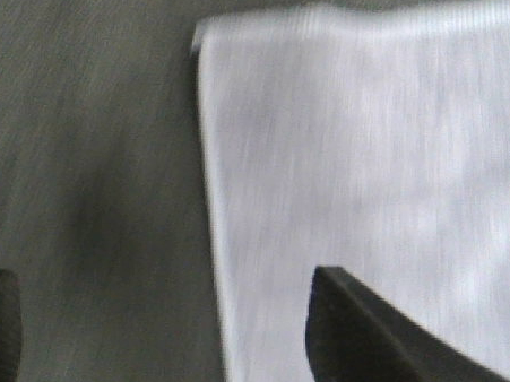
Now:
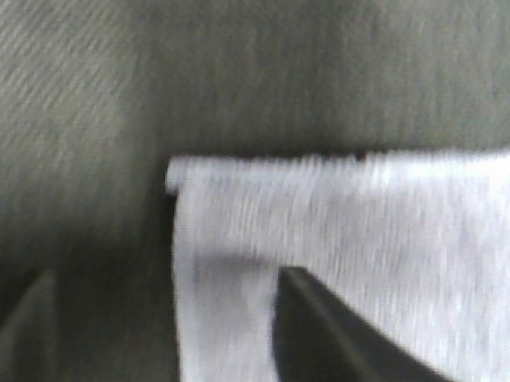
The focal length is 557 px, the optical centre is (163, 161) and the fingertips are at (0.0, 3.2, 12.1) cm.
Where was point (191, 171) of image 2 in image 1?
[210, 31]
